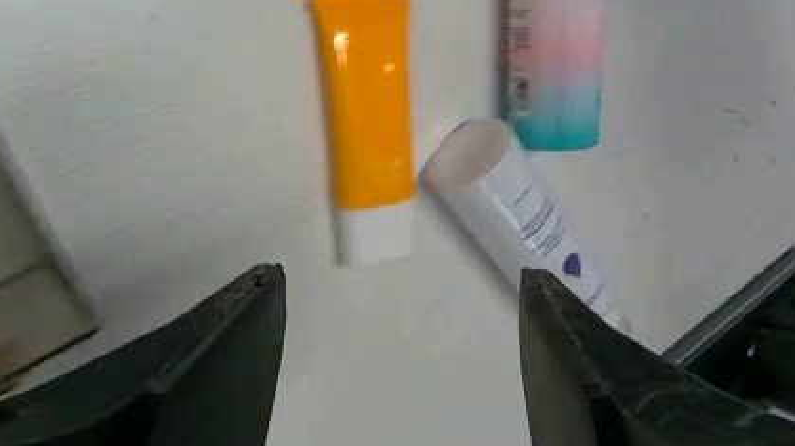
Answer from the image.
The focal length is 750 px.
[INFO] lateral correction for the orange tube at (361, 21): left
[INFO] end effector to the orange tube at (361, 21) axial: 16.8 cm
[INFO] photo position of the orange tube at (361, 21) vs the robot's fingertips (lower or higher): higher
